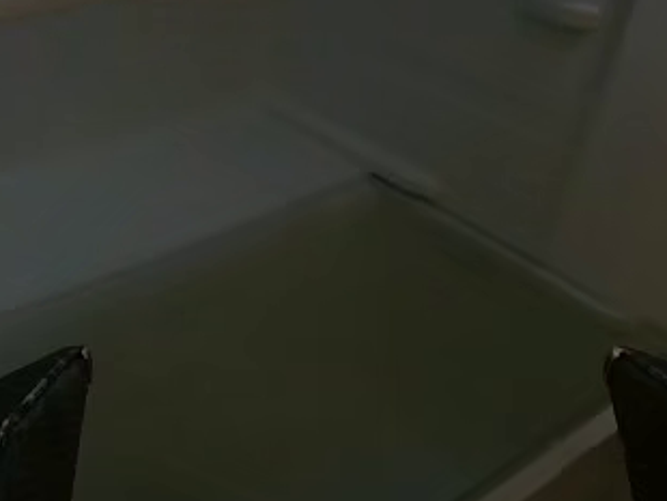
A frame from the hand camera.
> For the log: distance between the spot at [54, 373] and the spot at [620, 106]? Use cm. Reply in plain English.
Just about 41.9 cm.
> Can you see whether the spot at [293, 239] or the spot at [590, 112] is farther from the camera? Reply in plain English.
The spot at [293, 239] is farther.
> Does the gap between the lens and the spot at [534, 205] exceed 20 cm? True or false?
True
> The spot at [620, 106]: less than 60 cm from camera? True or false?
True
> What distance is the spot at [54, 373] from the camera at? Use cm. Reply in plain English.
Roughly 9.2 cm.
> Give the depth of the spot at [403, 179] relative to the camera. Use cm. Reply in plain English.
It's 58.6 cm away.
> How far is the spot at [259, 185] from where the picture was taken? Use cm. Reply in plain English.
I'd say 59.1 cm.
